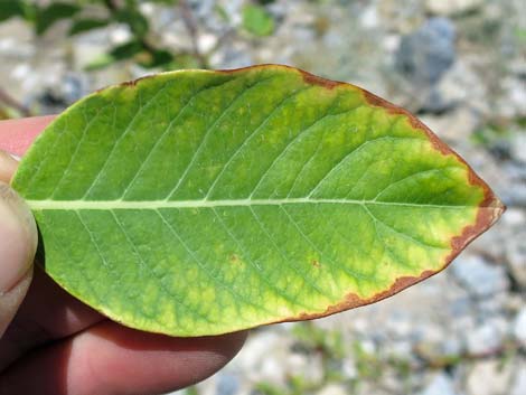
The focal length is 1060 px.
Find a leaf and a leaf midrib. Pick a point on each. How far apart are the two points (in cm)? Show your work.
Leaf: pixel (244, 199), depth ~ 15.3 cm
Leaf midrib: pixel (202, 205), depth ~ 15.4 cm
Gap across the image ~ 0.6 cm
Depth gap = 15.4 - 15.3 = 0.1 cm
Distance = sqrt(gap across the image**2 + depth gap**2) = sqrt(0.6**2 + 0.1**2) = 0.6 cm
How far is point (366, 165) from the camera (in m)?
0.150
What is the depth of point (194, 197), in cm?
15.4
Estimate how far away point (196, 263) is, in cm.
15.5
